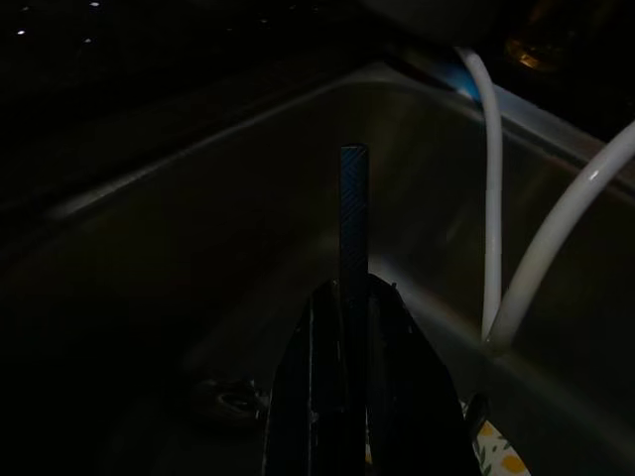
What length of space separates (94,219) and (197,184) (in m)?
0.059

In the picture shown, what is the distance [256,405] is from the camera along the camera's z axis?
0.968ft

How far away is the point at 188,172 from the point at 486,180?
0.733 feet

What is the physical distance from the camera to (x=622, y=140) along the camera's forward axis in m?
0.177

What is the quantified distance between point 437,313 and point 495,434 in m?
0.107

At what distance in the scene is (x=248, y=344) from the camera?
322 mm

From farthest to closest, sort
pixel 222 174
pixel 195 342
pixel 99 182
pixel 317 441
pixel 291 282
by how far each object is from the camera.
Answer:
pixel 291 282 → pixel 195 342 → pixel 222 174 → pixel 99 182 → pixel 317 441

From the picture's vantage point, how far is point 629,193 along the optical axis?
0.887 feet

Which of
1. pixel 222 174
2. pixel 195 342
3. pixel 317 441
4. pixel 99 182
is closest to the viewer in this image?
pixel 317 441

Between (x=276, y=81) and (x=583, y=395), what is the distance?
34.4cm

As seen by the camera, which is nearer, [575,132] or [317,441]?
[317,441]

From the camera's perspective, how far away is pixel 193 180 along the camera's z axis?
212 millimetres

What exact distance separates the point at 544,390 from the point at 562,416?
2.4cm

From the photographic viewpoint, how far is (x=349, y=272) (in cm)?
8.9

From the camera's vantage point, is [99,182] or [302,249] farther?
[302,249]

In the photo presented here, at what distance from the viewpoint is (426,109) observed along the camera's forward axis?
31.2 centimetres

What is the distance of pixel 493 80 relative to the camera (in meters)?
0.314

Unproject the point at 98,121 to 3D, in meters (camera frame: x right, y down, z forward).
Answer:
(-0.090, -0.043, 0.165)

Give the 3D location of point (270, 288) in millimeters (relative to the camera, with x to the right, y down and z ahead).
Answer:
(-40, 54, 348)

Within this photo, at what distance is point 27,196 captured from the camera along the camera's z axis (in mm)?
145

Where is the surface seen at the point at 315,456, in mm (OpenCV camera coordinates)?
(0, 35, 60)

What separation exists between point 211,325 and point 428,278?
189 mm
